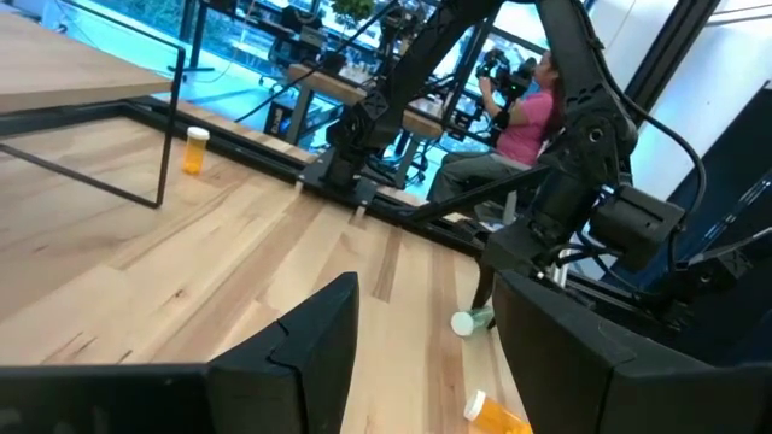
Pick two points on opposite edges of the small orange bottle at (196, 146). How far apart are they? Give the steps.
Real span ~ 6.6 cm
Opposite edges: (192, 174), (199, 128)
Span in the image = sqrt((199 - 192)**2 + (174 - 128)**2) = 47 px
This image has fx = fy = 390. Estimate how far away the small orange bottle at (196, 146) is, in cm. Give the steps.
Depth = focal length * real span / span in the image = 390 * 6.6 / 47 = 54.8 cm
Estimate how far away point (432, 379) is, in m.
0.372
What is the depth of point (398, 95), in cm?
57.1
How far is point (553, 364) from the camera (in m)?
0.075
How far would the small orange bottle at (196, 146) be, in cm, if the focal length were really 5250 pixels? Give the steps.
Depth = focal length * real span / span in the image = 5250 * 6.6 / 47 = 737.2 cm
